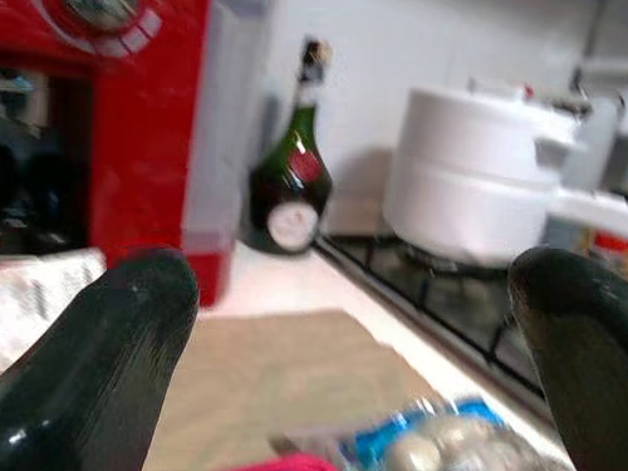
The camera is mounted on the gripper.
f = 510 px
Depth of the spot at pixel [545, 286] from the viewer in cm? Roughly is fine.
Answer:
9
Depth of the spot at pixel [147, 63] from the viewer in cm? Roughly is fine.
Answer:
34
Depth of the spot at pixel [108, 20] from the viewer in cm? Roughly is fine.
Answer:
31
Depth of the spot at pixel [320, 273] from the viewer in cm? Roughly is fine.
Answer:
56
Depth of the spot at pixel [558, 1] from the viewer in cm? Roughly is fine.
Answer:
82
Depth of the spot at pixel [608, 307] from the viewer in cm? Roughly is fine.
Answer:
7
